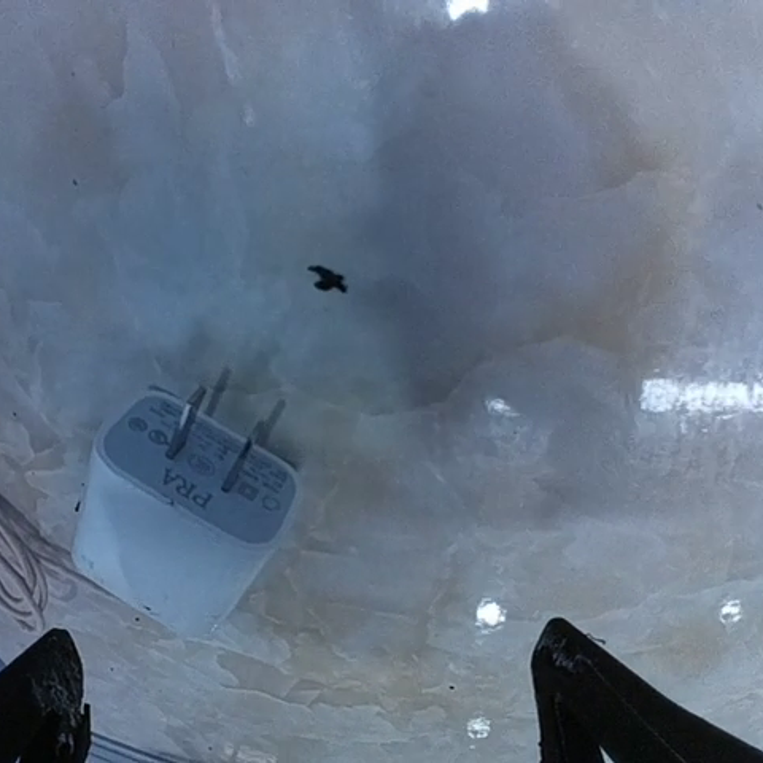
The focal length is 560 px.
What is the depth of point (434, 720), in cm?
16.0
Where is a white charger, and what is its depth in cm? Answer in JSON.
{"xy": [189, 501], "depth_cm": 10.2}
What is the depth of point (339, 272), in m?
0.096
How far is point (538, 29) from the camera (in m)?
0.066
